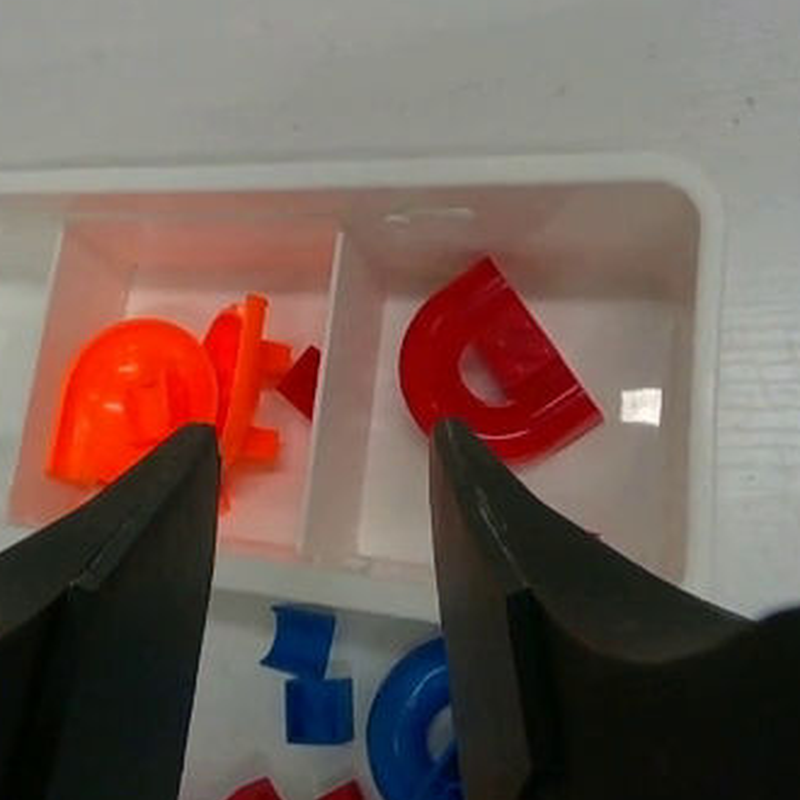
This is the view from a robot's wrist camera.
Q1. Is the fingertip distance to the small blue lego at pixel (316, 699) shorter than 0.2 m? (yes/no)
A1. yes

